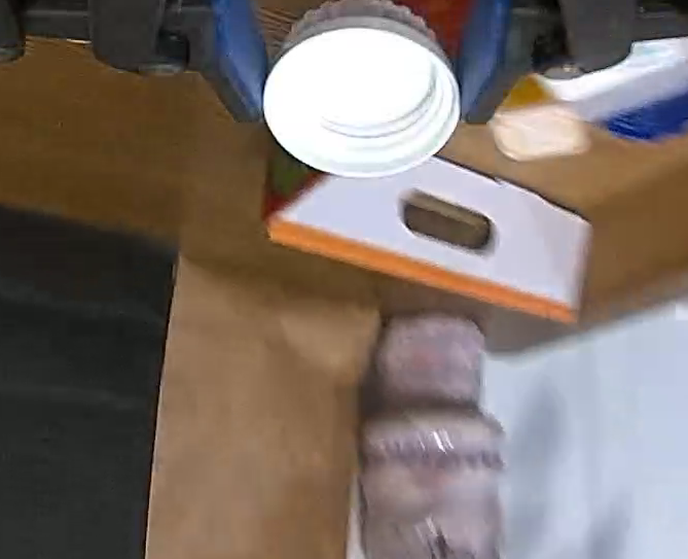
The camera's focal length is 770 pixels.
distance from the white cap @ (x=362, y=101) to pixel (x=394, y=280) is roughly 50 centimetres
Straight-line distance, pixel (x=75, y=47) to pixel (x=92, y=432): 28 centimetres.
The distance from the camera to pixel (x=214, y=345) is 61 centimetres.
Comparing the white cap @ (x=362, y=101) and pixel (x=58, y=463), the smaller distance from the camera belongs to the white cap @ (x=362, y=101).
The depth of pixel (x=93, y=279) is 54 centimetres.
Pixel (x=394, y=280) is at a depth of 64 centimetres.
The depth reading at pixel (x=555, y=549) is 86 centimetres.
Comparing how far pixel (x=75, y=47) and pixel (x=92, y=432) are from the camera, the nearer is pixel (x=75, y=47).
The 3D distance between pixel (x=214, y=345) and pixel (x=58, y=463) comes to 16 centimetres.
